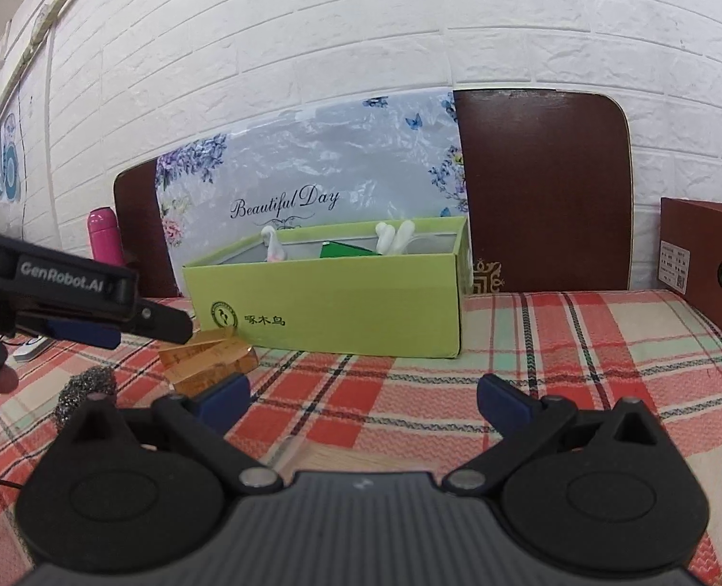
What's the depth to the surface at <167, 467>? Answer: ~0.053m
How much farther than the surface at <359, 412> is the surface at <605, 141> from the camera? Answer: ~0.077m
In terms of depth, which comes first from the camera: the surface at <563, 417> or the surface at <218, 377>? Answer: The surface at <563, 417>
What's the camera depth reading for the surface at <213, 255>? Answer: ~0.394m
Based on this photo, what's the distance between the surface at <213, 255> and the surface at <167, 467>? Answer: ~0.376m
